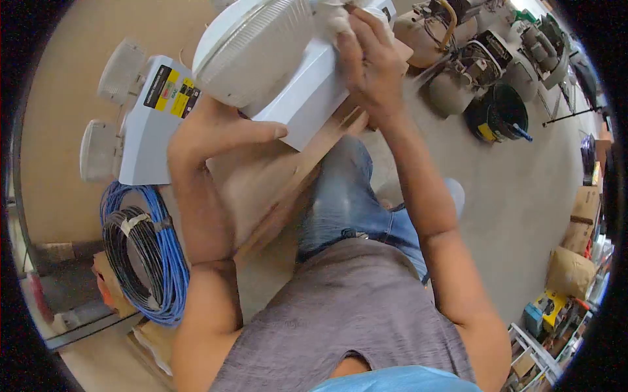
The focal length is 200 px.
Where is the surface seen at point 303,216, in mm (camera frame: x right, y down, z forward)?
(-25, 53, 495)

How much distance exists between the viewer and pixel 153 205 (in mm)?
375

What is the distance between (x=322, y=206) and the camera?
0.499 metres

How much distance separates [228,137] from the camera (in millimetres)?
191

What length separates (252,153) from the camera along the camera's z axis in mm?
367

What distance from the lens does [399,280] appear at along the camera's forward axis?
11.40 inches

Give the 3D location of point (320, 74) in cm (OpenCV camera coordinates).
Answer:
(0.8, -14.1, 20.6)

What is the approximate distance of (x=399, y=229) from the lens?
47.6 centimetres

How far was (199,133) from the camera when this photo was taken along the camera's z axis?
0.183m

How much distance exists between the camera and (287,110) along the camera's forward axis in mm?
213

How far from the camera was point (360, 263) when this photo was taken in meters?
0.341

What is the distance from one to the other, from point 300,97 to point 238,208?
25.3cm

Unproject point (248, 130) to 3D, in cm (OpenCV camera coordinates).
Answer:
(-6.9, -6.8, 19.7)
